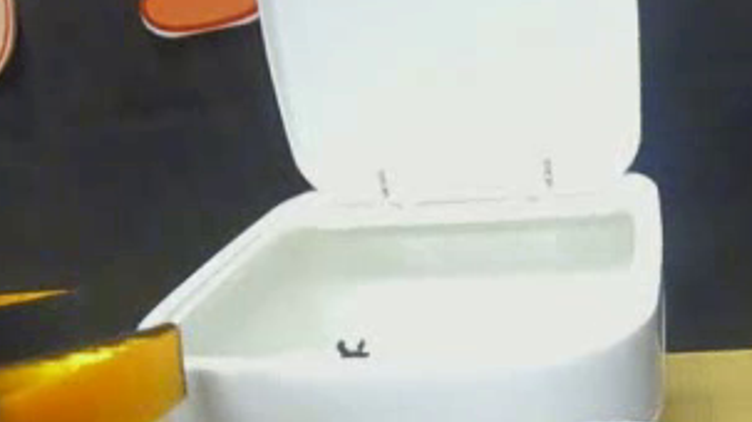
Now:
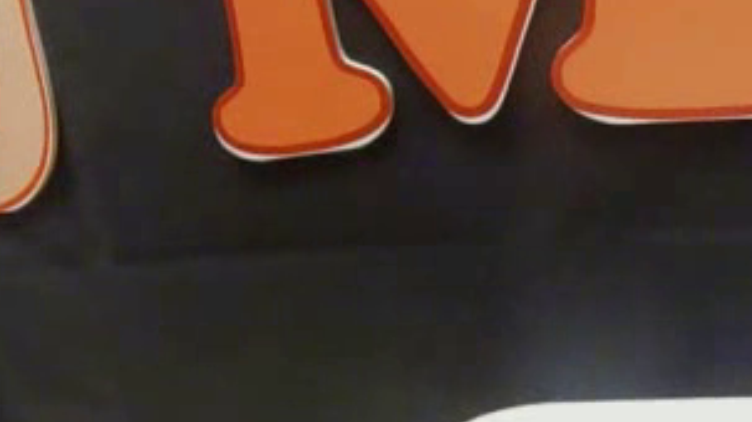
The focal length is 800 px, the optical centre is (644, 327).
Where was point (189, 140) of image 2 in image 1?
[118, 26]
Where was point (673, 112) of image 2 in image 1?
out of view
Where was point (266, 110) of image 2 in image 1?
out of view
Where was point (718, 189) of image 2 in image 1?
hidden
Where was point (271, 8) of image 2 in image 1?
out of view
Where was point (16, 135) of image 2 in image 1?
out of view
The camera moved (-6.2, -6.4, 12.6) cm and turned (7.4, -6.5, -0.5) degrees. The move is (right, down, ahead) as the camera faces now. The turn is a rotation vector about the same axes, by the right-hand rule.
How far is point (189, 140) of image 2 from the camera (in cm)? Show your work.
In image 1: (118, 26)
Lens distortion: too large to triangulate
Depth by eye ≈ 39.1 cm
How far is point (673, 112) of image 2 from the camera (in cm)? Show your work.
In image 1: out of view, so can't triangulate
Depth by eye ≈ 36.3 cm
